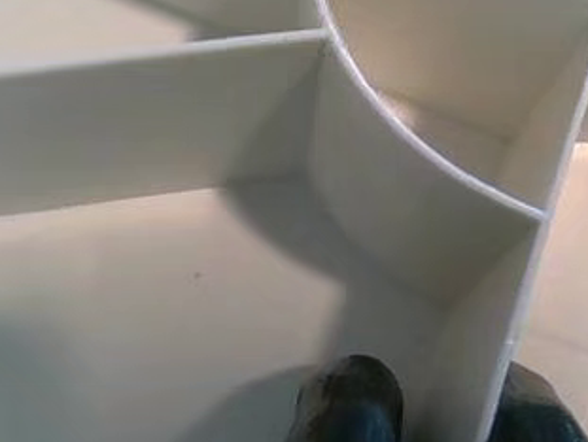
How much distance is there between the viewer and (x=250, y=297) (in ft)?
0.365

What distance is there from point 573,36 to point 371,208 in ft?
0.115

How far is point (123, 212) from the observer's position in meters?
0.117

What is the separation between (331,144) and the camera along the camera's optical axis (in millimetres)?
106

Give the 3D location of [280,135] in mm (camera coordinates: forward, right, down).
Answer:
(110, -2, -12)

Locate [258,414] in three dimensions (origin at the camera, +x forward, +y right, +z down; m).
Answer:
(0.103, -0.005, 0.026)

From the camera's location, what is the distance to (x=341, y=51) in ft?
0.309

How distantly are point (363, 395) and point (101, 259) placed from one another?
0.054 meters

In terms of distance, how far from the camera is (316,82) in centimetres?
10.1

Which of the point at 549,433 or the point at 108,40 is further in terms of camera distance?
the point at 108,40

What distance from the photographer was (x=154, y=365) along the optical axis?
0.107 meters

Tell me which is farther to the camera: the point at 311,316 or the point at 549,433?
the point at 311,316

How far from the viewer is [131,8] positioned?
0.134m

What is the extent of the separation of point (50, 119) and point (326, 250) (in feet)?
0.137

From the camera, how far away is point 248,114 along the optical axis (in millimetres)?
105

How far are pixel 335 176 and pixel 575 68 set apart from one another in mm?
35

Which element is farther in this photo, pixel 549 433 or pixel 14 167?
pixel 14 167
